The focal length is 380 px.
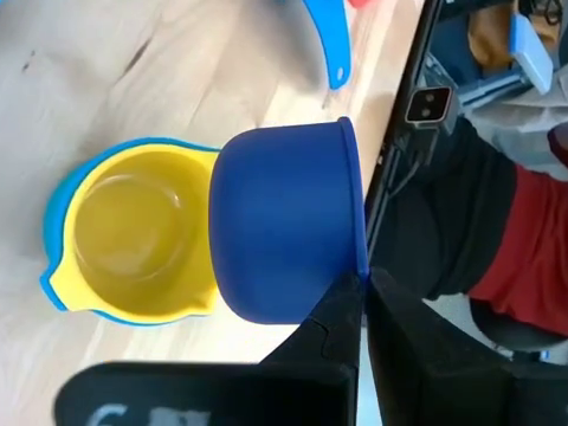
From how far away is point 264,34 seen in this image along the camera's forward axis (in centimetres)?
29.5

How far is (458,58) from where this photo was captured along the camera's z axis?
1.177 m

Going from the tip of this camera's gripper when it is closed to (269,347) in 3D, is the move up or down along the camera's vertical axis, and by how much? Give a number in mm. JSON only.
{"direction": "down", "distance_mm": 87}

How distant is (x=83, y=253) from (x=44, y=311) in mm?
33

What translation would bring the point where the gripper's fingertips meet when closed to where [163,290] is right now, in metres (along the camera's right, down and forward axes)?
(-0.085, 0.021, 0.102)

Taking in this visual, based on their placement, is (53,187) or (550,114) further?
(550,114)

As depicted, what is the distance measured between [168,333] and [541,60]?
1.089m

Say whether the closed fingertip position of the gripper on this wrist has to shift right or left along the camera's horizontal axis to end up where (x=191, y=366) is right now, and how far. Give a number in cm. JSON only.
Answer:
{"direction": "left", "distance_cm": 3.0}

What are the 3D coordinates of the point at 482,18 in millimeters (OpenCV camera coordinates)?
(617, -607, 1134)

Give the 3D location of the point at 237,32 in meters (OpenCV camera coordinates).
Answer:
(-0.033, -0.130, 0.281)

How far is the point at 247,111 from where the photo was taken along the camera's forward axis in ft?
0.955

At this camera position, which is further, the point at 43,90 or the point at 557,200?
the point at 557,200

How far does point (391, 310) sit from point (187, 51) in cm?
23.4

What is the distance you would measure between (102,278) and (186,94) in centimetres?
12.4

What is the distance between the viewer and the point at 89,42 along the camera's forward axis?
21.6 centimetres

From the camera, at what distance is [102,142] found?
0.221m

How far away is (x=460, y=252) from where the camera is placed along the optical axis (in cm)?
64.1

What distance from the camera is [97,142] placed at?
0.722 feet

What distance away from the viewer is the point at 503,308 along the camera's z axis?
0.659 m

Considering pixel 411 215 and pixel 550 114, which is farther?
pixel 550 114

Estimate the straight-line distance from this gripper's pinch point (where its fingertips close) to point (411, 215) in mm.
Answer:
519

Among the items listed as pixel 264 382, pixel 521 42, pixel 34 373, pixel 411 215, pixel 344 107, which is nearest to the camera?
pixel 264 382

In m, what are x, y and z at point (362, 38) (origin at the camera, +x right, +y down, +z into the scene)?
(0.077, -0.169, 0.366)

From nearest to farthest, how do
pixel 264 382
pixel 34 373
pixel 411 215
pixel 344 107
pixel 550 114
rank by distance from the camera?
pixel 264 382
pixel 34 373
pixel 344 107
pixel 411 215
pixel 550 114

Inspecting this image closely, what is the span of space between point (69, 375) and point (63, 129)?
0.128m

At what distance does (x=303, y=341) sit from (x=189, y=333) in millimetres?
213

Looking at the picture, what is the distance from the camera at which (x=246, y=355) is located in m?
0.292
